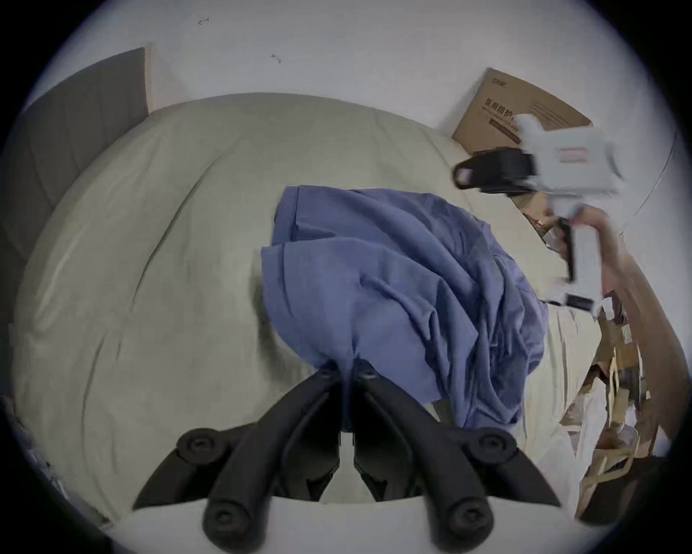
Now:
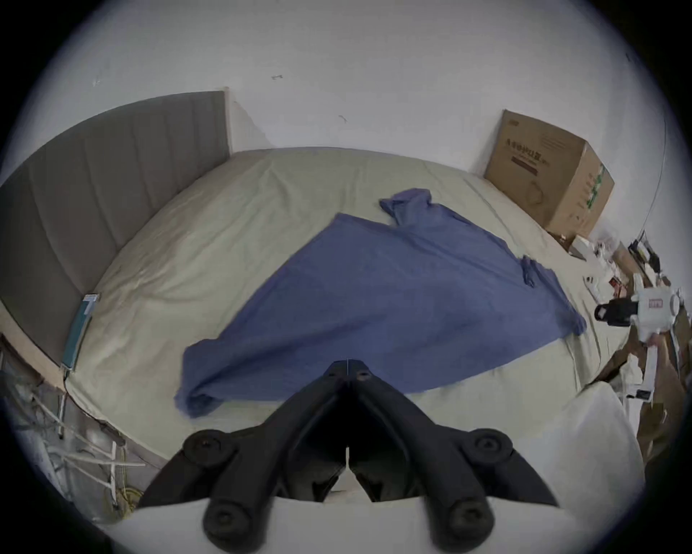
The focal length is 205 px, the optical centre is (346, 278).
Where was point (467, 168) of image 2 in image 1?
[433, 124]
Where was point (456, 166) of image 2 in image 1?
[420, 121]
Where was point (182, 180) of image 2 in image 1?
[82, 160]
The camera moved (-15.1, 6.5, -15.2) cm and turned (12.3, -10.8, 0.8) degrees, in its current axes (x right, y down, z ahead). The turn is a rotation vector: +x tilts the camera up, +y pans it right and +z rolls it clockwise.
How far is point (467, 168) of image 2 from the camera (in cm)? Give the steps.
Match in image 1: (433, 124)
Lens distortion: too large to triangulate
Estimated depth ≈ 99.0 cm
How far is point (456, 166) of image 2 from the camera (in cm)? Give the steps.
Match in image 1: (420, 121)
Lens distortion: too large to triangulate
Estimated depth ≈ 98.9 cm
